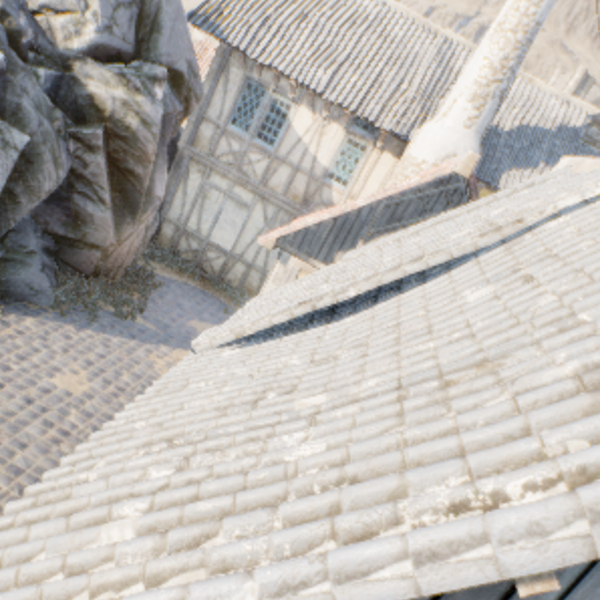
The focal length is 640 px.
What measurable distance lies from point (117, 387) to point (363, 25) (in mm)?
13213

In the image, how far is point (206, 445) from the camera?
294 cm

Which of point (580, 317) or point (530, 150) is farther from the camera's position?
point (530, 150)

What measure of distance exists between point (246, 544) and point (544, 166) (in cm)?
1796

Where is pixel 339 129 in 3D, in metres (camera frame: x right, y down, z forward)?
(0.97, -4.32, 17.98)

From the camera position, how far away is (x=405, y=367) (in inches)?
125

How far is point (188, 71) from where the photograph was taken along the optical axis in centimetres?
1508

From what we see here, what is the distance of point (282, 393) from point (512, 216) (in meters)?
2.76

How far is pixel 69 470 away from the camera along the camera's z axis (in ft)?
10.7

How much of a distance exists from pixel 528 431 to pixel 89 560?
4.83 feet

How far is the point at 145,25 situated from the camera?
14.1m

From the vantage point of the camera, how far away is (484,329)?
3411 millimetres

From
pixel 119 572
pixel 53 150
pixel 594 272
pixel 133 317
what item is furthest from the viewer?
pixel 133 317

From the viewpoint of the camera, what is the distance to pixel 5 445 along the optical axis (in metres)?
7.92

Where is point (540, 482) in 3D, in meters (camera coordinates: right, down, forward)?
(0.59, 0.46, 1.58)

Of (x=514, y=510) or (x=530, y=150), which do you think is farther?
(x=530, y=150)

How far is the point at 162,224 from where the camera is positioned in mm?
19092

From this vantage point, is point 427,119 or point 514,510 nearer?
point 514,510

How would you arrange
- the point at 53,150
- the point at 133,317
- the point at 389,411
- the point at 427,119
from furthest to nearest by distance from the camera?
the point at 427,119 > the point at 133,317 > the point at 53,150 > the point at 389,411

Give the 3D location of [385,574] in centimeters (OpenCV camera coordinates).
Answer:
(20, 65, 144)

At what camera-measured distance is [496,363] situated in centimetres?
270

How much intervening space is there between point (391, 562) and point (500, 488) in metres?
0.35

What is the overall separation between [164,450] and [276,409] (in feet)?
2.00
